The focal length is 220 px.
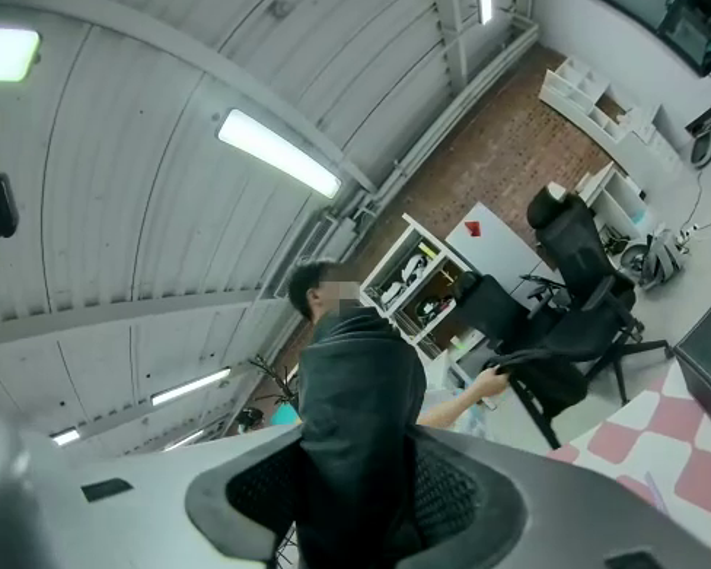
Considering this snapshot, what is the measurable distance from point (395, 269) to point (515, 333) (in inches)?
68.87

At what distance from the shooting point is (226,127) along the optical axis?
3.426 feet

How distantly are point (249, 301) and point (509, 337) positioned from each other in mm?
2892

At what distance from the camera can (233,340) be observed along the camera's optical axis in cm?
323.6

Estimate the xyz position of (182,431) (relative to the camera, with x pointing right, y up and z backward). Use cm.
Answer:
(-410.9, -327.0, -368.0)

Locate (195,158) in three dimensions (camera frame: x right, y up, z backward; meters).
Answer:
(-1.140, 0.951, -1.328)

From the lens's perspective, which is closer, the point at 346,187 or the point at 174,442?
the point at 346,187

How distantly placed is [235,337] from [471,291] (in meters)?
3.377

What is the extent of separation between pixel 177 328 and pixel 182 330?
110 millimetres

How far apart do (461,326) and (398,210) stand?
178.5 centimetres

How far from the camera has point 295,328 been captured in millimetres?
3900

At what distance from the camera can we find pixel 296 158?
1.542 meters

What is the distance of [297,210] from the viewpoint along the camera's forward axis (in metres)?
2.526

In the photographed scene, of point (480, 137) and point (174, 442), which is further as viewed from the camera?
point (174, 442)

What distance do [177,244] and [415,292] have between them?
8.686 ft

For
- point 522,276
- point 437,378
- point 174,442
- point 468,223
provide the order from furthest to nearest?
point 174,442
point 468,223
point 522,276
point 437,378

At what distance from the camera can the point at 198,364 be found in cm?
296.1

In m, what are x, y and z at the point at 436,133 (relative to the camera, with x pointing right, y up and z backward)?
(0.999, 1.936, -2.497)

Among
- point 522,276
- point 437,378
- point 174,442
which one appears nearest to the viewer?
point 437,378

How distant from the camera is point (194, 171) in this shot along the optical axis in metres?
1.384

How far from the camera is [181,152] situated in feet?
3.982

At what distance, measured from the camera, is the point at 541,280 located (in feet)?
4.842

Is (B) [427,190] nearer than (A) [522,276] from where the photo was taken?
No
